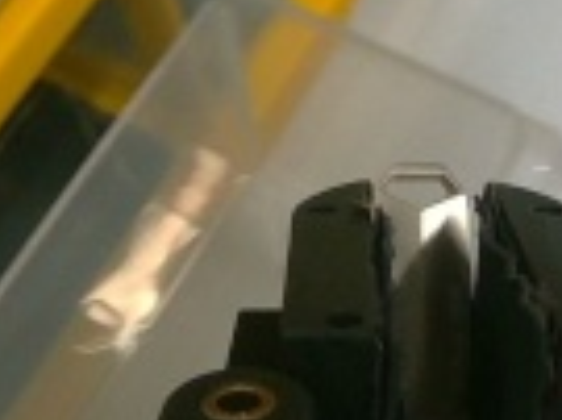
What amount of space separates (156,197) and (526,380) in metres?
0.144

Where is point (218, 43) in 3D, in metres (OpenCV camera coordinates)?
(-0.013, -0.035, 0.191)

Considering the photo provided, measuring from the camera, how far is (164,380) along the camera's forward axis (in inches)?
9.92

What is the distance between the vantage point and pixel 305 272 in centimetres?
8.6

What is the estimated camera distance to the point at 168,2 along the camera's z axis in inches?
7.68

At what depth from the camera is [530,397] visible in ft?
0.251

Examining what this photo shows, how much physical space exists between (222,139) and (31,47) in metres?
0.070

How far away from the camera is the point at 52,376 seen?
20.7cm

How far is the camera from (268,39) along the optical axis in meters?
0.188

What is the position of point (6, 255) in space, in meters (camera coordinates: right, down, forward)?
(-0.079, 0.013, 0.266)

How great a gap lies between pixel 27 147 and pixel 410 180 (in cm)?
20.2

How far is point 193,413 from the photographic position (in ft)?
0.231

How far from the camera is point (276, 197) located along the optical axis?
27.2 centimetres

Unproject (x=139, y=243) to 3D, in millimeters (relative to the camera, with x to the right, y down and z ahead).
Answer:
(-33, 8, 218)

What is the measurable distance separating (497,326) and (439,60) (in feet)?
0.691

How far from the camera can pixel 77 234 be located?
0.587ft

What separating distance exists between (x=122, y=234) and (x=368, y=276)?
0.412ft
